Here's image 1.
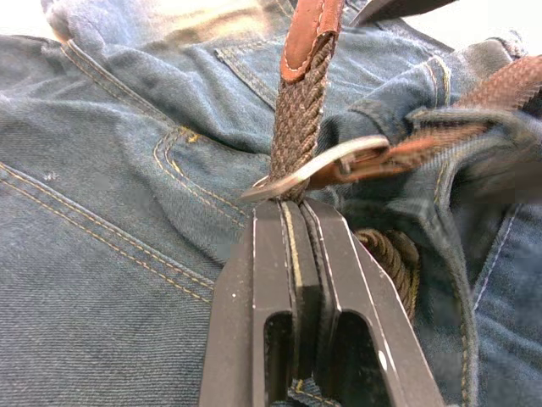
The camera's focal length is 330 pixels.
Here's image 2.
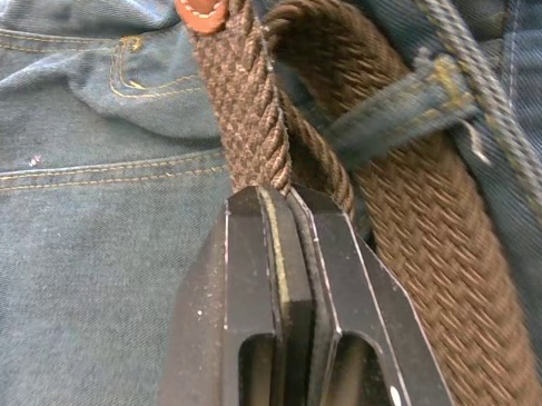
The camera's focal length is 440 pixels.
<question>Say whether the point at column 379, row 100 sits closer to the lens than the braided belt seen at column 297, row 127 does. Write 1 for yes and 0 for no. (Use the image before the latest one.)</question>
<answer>0</answer>
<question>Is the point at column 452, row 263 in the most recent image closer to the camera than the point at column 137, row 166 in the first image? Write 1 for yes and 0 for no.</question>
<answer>1</answer>
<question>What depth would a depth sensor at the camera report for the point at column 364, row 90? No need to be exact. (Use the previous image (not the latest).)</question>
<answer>24 cm.</answer>
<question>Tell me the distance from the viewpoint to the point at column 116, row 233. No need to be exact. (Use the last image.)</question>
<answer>18 cm.</answer>
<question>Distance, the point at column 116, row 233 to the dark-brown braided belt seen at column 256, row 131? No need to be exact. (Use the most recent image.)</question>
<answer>10 cm.</answer>
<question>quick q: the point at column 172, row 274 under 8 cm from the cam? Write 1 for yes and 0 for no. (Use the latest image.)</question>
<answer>0</answer>
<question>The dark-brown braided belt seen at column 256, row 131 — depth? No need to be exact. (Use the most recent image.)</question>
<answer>11 cm.</answer>
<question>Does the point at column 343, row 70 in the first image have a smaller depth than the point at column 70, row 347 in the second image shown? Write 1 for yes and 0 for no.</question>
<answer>0</answer>
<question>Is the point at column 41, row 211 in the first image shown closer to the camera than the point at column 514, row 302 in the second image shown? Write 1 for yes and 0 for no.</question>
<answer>0</answer>
